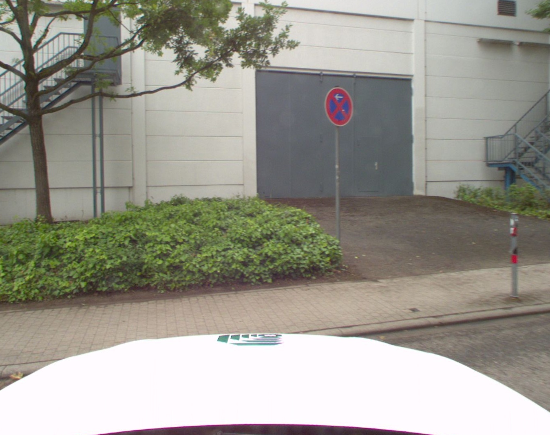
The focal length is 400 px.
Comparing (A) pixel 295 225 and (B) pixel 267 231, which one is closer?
(B) pixel 267 231

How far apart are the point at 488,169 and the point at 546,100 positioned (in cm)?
359

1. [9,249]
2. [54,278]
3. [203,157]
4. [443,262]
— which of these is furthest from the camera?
[203,157]

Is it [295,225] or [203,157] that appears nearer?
[295,225]

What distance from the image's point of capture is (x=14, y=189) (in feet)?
34.4

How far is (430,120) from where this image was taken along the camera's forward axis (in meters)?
14.6

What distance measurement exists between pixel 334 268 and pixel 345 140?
325 inches

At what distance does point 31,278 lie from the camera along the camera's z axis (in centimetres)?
486

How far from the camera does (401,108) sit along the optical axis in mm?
14192

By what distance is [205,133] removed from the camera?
1212 cm

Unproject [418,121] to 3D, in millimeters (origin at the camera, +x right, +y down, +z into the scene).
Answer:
(5089, -3420, 14351)

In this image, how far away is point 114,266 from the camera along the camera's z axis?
5.02 meters

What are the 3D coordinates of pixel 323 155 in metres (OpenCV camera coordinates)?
(1.60, -2.10, 13.47)

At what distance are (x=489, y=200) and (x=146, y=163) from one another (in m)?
10.4

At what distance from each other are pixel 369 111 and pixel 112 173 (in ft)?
28.9

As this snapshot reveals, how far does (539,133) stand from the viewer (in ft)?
52.5

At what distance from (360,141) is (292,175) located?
2747 mm

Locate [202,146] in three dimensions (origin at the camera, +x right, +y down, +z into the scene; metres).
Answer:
(-2.31, -2.21, 12.10)

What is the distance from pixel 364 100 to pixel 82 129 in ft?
30.3

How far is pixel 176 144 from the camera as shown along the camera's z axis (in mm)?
11896

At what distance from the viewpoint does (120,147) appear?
11.2m

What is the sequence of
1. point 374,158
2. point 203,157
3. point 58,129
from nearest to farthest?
point 58,129, point 203,157, point 374,158

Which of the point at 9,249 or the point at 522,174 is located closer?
the point at 9,249
